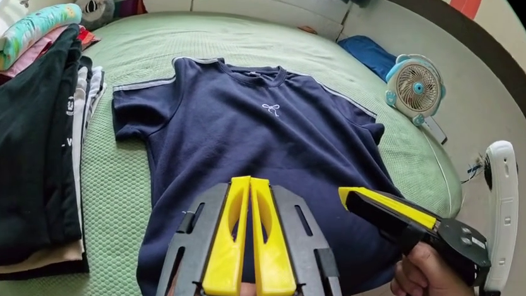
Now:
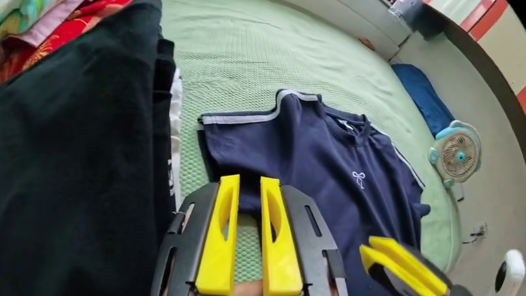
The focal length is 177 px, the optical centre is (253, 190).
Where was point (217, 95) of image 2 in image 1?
[133, 79]
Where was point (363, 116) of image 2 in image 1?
[278, 67]
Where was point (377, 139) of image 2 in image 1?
[296, 79]
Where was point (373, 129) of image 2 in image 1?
[290, 74]
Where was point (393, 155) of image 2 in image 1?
[315, 87]
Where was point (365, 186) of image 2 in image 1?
[282, 115]
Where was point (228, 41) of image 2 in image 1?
[154, 48]
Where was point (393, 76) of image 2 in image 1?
[337, 48]
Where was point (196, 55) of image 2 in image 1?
[126, 63]
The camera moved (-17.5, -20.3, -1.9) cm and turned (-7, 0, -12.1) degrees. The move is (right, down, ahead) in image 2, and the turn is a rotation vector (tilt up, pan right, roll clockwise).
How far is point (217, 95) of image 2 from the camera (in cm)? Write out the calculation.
In image 1: (133, 79)
Lens distortion: too large to triangulate
Depth by eye ≈ 34.0 cm
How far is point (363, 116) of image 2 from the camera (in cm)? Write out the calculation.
In image 1: (278, 67)
Lens distortion: too large to triangulate
Depth by eye ≈ 47.6 cm
